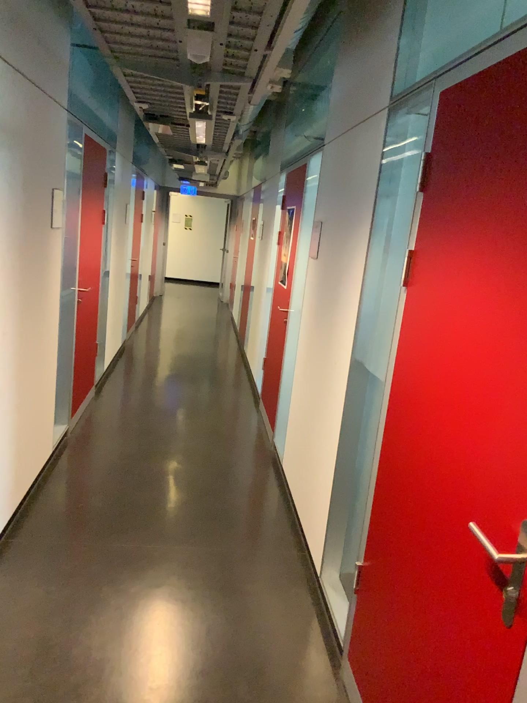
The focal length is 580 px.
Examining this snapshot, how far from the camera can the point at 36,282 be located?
2844 mm

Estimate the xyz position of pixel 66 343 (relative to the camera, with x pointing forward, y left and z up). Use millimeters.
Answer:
(3842, 1293, 3)

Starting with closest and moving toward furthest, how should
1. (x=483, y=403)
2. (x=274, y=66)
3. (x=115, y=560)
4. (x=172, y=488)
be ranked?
(x=483, y=403) → (x=274, y=66) → (x=115, y=560) → (x=172, y=488)

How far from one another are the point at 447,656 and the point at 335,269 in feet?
6.70

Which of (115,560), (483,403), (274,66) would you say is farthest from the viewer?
(115,560)

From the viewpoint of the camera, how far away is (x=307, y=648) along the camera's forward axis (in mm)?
2326

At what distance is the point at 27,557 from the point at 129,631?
71 cm

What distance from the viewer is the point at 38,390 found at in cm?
303

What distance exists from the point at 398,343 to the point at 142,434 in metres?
2.85

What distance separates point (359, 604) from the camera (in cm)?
212

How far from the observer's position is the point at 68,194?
132 inches

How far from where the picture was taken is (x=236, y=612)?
2498 millimetres

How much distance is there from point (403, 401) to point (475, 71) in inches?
38.6

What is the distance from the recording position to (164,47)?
7.95 feet

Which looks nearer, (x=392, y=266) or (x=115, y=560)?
(x=392, y=266)

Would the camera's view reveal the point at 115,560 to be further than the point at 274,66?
Yes

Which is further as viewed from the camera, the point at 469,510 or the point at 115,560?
the point at 115,560

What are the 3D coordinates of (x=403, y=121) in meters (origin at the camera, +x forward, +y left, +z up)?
(2.30, -0.56, 0.88)

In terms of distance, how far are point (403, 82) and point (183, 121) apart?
2126 millimetres

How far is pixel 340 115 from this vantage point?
2930 millimetres

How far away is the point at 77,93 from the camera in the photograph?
3342mm

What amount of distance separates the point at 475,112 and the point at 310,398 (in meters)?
2.02

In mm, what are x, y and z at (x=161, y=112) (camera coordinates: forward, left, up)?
(3857, 664, 1526)
